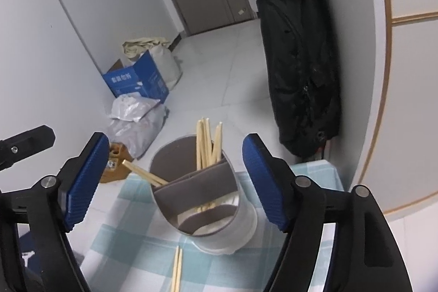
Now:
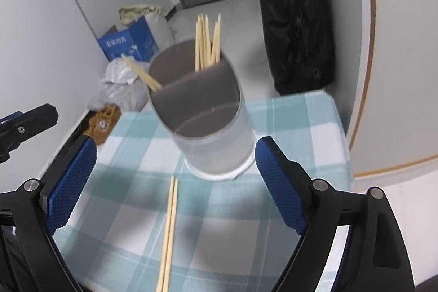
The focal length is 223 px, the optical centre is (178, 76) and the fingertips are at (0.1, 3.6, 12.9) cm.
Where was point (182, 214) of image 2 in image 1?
[186, 280]
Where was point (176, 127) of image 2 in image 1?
[177, 223]
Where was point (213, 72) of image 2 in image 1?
[214, 171]
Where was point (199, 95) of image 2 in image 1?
[200, 189]
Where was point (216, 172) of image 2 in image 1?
[217, 250]
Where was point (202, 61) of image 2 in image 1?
[203, 161]
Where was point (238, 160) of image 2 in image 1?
[237, 241]
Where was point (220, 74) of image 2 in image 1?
[221, 172]
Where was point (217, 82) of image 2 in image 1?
[217, 179]
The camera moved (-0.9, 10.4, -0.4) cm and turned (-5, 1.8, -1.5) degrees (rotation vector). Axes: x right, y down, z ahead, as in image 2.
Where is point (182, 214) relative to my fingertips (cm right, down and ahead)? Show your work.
Match in image 1: (186, 280)
Lens distortion: too large to triangulate
Estimated depth ≈ 26.7 cm
Right of the camera ≈ 0.6 cm
Down from the camera ≈ 19.1 cm
From the fingertips = (right, down, depth) − fingertips = (0.6, 19.1, 26.7) − (0.1, 3.6, 12.9) = (0.5, 15.5, 13.8) cm
If I closed now, would that point be between the fingertips? no
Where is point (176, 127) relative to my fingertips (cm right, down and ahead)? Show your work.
Match in image 1: (177, 223)
Lens distortion: too large to triangulate
Estimated depth ≈ 29.5 cm
Right of the camera ≈ -0.3 cm
Down from the camera ≈ 6.9 cm
From the fingertips = (right, down, depth) − fingertips = (-0.3, 6.9, 29.5) − (0.1, 3.6, 12.9) = (-0.4, 3.3, 16.6) cm
If I closed now, would that point be between the fingertips? no
